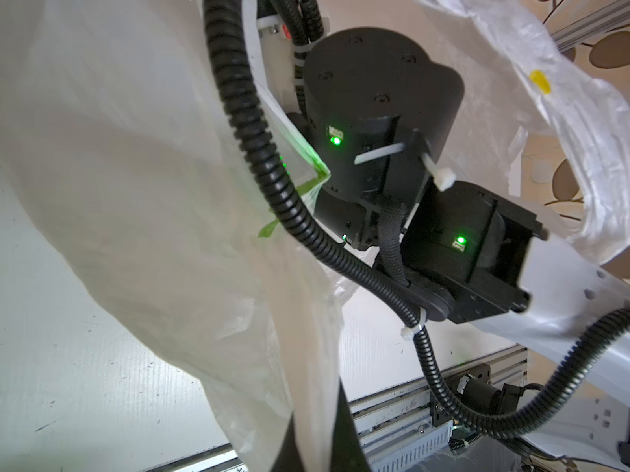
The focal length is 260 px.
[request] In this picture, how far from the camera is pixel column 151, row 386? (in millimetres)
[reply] about 254 mm
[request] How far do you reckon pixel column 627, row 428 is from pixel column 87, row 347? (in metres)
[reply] about 0.479 m
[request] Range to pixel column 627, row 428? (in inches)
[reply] about 8.8 in
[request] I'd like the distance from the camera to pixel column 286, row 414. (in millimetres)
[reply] about 182 mm
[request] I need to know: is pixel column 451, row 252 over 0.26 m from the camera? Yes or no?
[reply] no
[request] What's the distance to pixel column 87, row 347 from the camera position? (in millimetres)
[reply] about 231 mm
